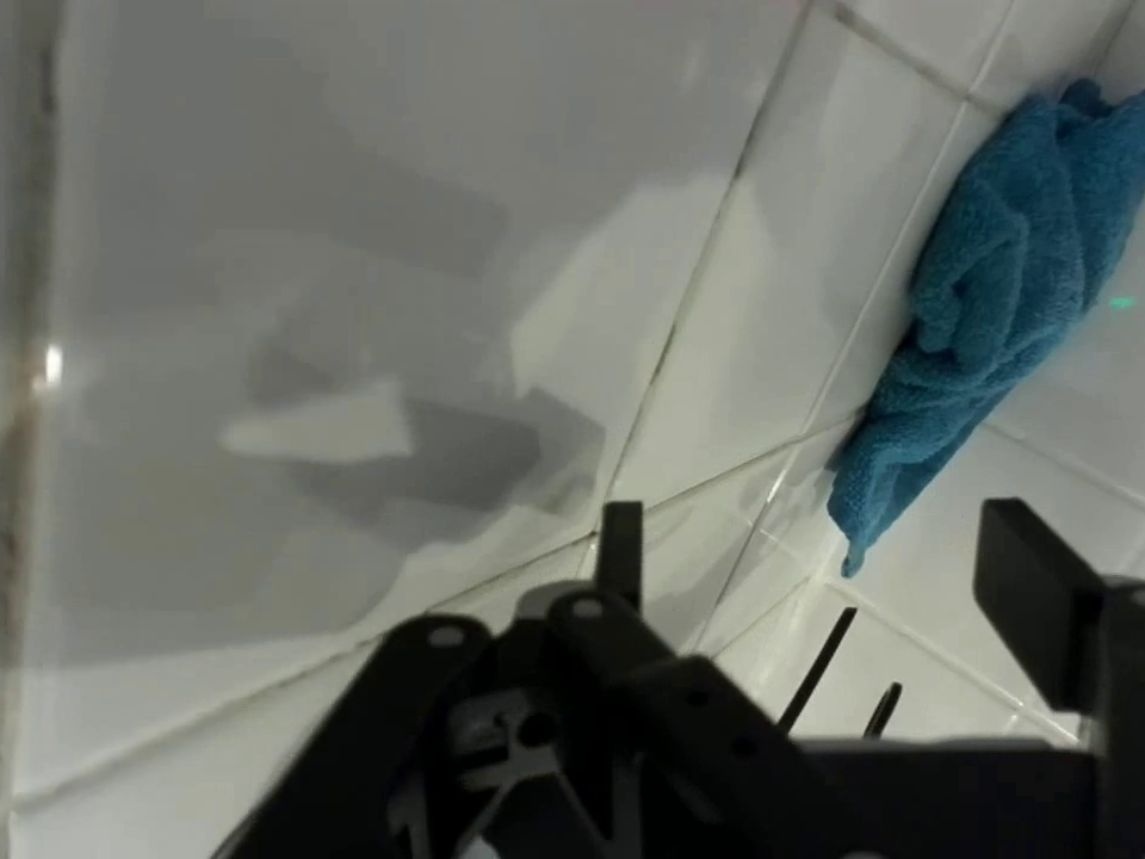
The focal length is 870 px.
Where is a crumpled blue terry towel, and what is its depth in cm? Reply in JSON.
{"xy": [1000, 274], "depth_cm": 27.2}
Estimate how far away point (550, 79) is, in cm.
10.4
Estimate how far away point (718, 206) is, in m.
0.156
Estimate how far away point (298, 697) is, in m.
0.130
